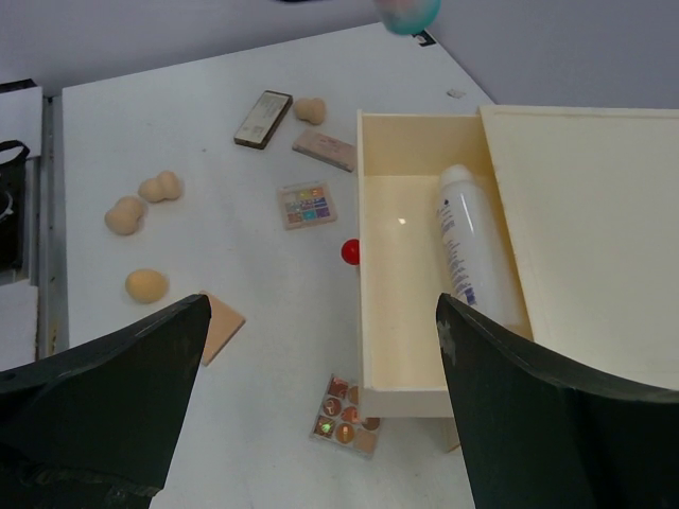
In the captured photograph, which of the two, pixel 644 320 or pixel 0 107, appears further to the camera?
pixel 0 107

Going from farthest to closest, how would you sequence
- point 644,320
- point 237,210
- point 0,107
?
point 0,107 > point 237,210 > point 644,320

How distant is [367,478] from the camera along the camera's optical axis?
0.40m

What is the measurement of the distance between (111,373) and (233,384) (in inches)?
15.15

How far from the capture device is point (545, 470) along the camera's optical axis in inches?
2.90

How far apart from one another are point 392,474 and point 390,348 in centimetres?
18.5

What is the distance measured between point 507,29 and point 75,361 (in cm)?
74.2

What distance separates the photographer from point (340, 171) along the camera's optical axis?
0.62 m

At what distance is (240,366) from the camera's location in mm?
461

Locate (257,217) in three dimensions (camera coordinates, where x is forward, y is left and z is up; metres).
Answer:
(0.574, 0.114, 0.059)

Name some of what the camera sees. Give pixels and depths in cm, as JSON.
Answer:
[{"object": "pink palette", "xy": [325, 148], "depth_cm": 63.7}, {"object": "dark compact", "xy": [263, 118], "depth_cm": 67.3}]

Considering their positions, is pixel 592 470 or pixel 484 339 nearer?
pixel 592 470

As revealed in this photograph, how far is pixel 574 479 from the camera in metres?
0.07

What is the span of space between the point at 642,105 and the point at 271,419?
55.0cm

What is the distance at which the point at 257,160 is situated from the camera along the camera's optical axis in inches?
25.00

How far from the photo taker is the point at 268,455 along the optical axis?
41.2 centimetres

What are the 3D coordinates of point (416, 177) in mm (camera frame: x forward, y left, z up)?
(385, -71, 77)

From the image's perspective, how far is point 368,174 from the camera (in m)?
0.39
